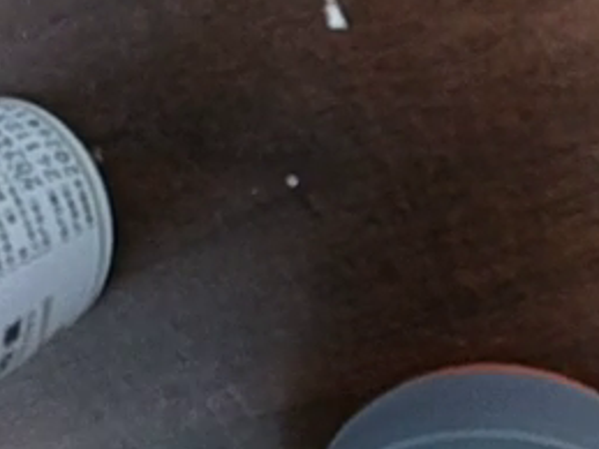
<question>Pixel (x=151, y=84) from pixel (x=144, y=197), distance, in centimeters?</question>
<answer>1.5 cm</answer>
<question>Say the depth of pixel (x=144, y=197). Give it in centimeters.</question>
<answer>Close to 10.5 cm.</answer>
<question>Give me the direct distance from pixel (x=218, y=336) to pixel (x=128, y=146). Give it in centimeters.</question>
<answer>Close to 2.8 cm.</answer>
